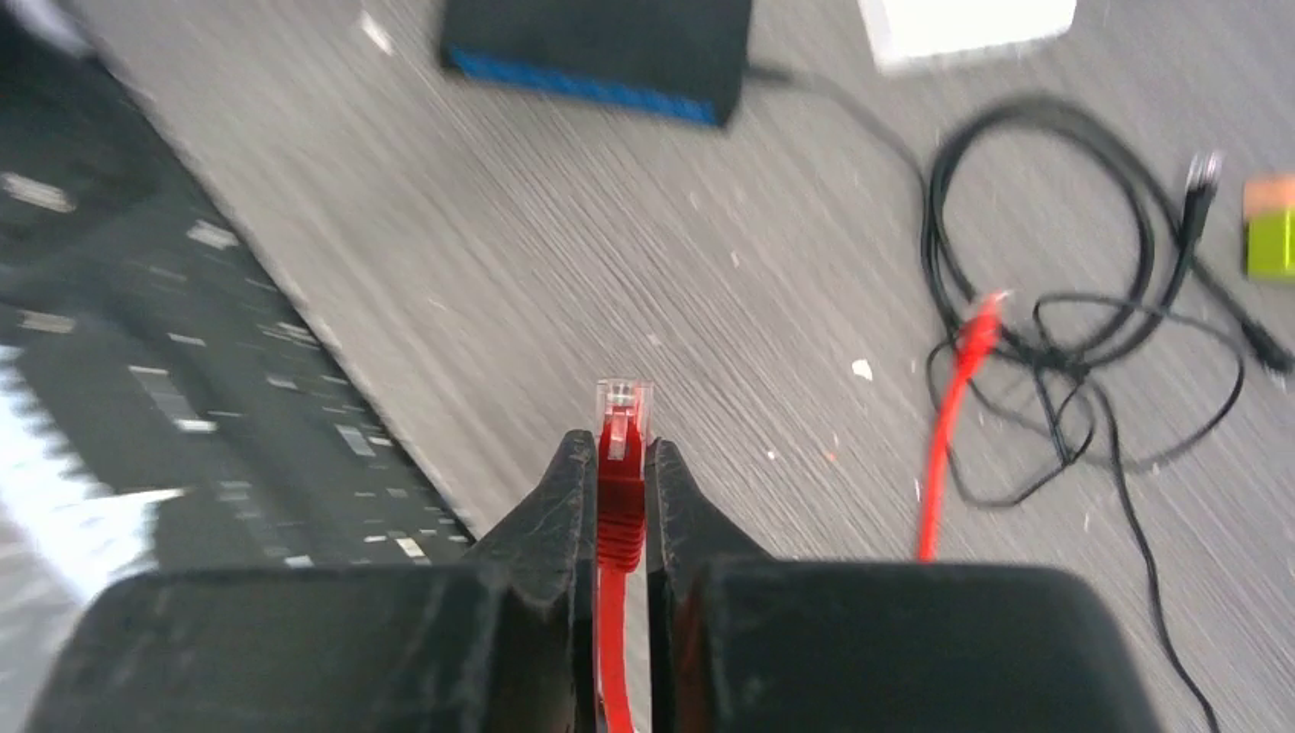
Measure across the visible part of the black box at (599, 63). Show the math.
Physical size ≈ 13.8 cm
Edge pixels: (440, 63), (745, 63)
Apparent size = 745 - 440 = 305 px
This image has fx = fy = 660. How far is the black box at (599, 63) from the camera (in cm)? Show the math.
Distance = focal length × physical size / apparent size = 660 × 13.8 / 305 = 29.9 cm
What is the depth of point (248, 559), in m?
0.27
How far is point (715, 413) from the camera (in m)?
0.31
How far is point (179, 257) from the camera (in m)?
0.28
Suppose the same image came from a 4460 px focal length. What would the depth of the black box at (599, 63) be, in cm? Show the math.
Distance = focal length × physical size / apparent size = 4460 × 13.8 / 305 = 201.8 cm
